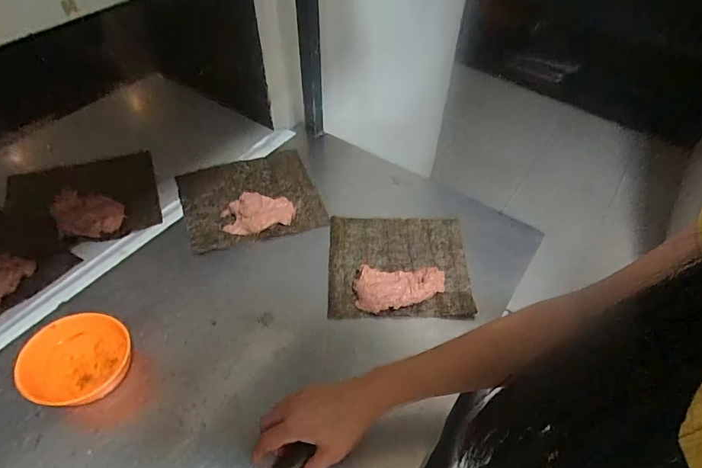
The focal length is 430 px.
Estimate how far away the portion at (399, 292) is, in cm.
59.8
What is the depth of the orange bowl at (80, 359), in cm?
47.7
